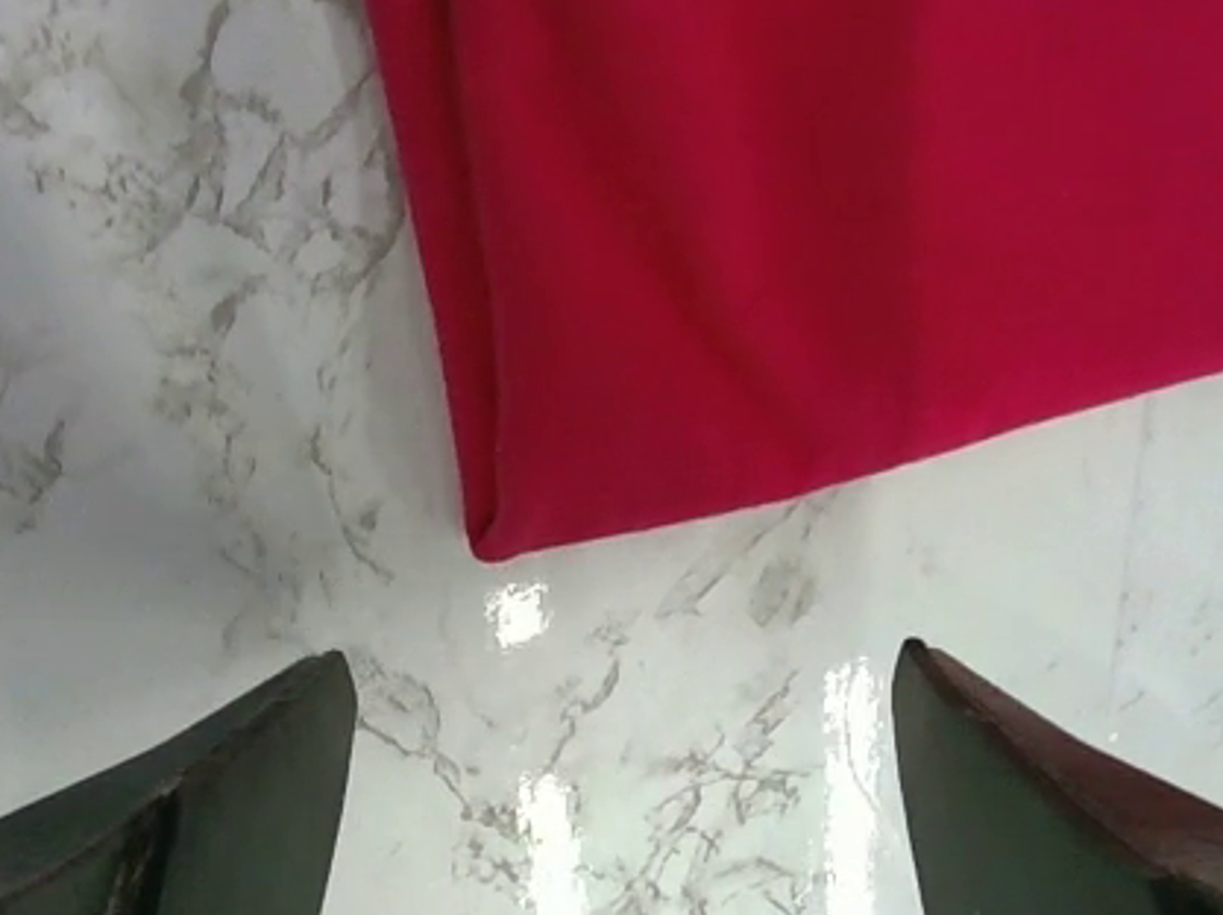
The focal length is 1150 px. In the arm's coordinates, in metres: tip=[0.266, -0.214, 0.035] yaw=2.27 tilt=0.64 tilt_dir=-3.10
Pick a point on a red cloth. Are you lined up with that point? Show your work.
Red cloth: at (831, 153)
Where the gripper would land, going straight down: (541, 599)
Gap right in the picture ~ 0.038 m
Gap up in the picture ~ 0.062 m
Picture right, in the arm's axes = (cos(yaw), sin(yaw)) = (cos(2.27), sin(2.27)) = (-0.644, 0.765)
Picture up, in the arm's axes = (-sin(yaw), cos(yaw)) = (-0.765, -0.644)
Move = gap right * picture right + gap up * picture up = 0.038 * (-0.644, 0.765) + 0.062 * (-0.765, -0.644) = (-0.072, -0.011) m
Target = tip + move = (0.266, -0.214) + (-0.072, -0.011) = (0.194, -0.225) m
Length of the move = sqrt((-0.072)**2 + (-0.011)**2) = 0.073 m
Lined up (within 0.02 m)? 0.073 >= 0.02, so no
